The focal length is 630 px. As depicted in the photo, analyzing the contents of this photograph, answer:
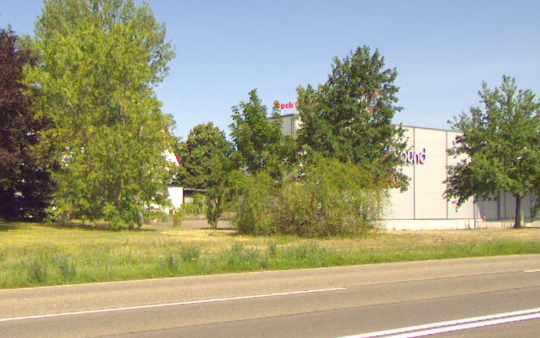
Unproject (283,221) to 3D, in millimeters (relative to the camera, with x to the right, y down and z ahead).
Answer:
(436, 1922, 24371)

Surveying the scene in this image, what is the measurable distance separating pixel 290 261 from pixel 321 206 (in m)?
9.36

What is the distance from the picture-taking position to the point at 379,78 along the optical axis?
32.4 m

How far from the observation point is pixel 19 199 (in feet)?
113

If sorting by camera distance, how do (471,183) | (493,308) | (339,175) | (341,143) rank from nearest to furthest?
(493,308) < (339,175) < (341,143) < (471,183)

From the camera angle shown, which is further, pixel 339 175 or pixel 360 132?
pixel 360 132

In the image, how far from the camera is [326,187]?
77.9 feet

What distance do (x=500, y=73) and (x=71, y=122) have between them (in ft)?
85.1

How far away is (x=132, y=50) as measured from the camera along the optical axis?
90.5 feet

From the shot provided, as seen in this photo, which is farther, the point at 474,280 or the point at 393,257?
the point at 393,257

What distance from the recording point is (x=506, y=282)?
11509 millimetres

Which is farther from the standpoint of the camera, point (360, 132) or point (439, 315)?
point (360, 132)

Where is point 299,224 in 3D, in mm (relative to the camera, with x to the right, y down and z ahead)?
(1011, 2004, 24240)

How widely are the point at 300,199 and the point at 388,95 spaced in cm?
999

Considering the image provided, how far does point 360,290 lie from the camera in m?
10.3

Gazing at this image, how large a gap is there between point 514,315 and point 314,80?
28398 mm

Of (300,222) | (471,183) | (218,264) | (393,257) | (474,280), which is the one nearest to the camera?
(474,280)

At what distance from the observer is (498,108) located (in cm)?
3960

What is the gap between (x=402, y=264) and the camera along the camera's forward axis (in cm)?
1484

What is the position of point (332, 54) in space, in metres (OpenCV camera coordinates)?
(2.85, -5.33, 31.91)

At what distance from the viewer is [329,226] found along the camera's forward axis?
24642 millimetres

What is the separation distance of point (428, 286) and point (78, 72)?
21842 millimetres

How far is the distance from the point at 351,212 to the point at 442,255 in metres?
7.11
